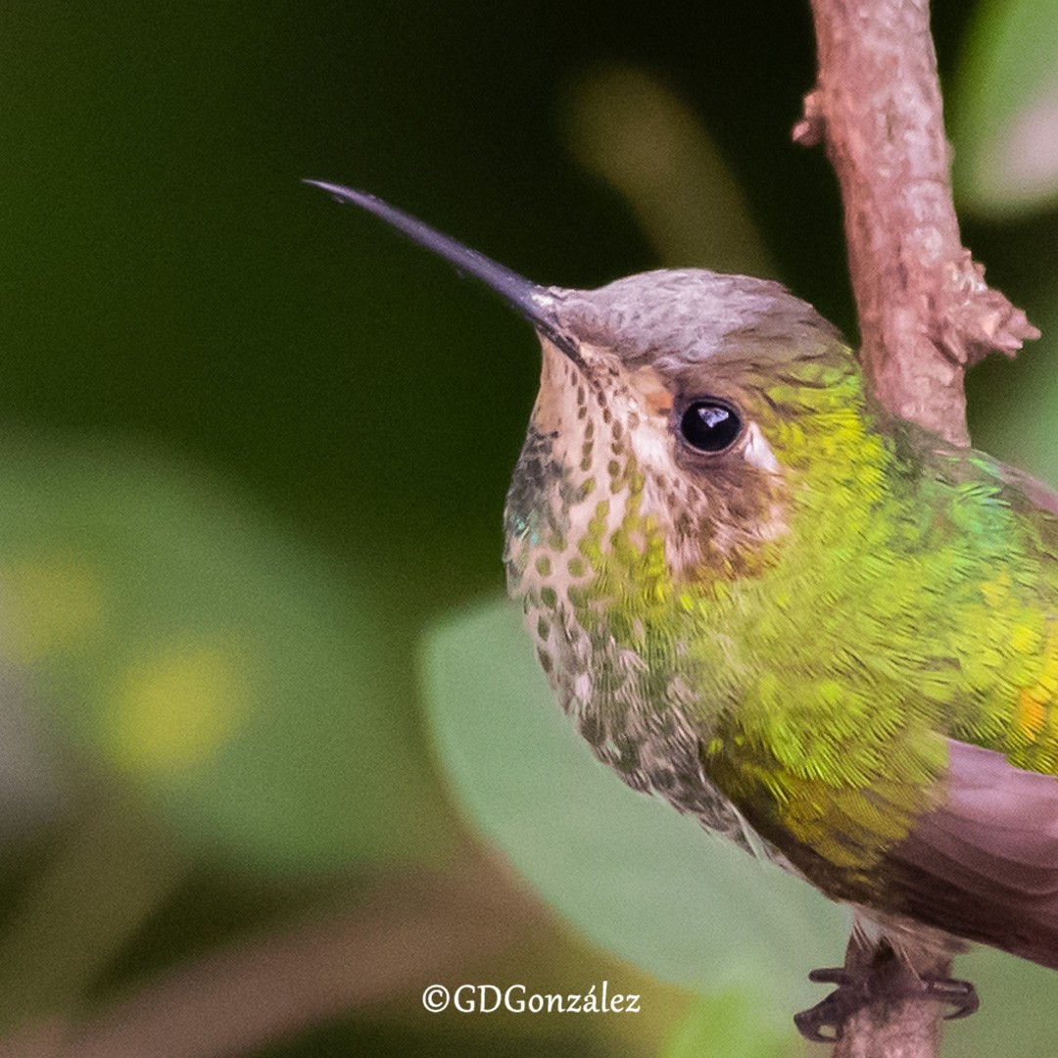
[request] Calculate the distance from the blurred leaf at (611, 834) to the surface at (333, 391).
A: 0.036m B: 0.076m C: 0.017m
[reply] A
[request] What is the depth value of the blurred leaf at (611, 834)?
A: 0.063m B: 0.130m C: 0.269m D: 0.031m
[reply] B
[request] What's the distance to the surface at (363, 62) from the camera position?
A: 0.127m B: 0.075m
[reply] A
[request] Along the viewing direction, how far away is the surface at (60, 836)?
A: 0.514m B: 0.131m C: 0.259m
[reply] B
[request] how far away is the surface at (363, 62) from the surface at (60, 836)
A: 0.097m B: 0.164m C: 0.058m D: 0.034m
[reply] C
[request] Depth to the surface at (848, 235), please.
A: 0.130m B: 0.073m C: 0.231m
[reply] A
